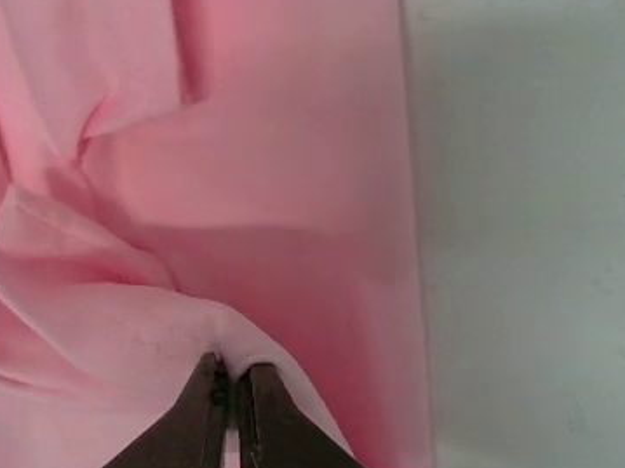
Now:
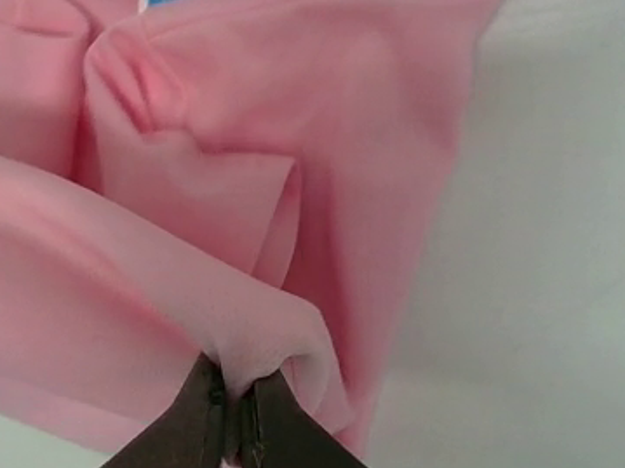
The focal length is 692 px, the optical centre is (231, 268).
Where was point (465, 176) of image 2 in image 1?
out of view
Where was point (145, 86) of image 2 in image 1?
hidden
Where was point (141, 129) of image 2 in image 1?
hidden
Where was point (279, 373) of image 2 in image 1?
moved
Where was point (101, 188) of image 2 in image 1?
out of view
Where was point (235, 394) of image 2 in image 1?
on the gripper
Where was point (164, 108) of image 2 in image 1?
hidden
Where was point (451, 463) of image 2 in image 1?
out of view
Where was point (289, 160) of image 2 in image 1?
out of view
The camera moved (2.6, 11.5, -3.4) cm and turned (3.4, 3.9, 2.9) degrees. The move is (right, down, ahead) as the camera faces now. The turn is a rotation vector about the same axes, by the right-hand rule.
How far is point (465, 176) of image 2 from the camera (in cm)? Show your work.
In image 1: out of view, so can't triangulate
Depth by eye ≈ 21.0 cm
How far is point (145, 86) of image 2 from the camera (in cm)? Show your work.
In image 1: hidden, so can't triangulate
Depth by eye ≈ 23.6 cm
